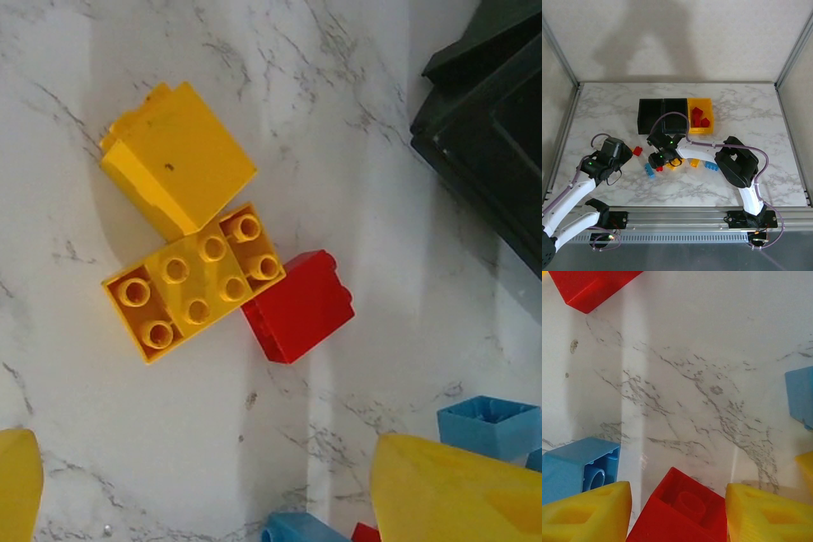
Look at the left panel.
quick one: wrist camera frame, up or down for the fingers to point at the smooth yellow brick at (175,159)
Up.
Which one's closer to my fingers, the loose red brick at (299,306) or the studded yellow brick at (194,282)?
The studded yellow brick.
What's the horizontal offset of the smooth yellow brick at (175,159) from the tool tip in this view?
11 mm left.
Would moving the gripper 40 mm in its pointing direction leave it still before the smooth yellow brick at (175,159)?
Yes.
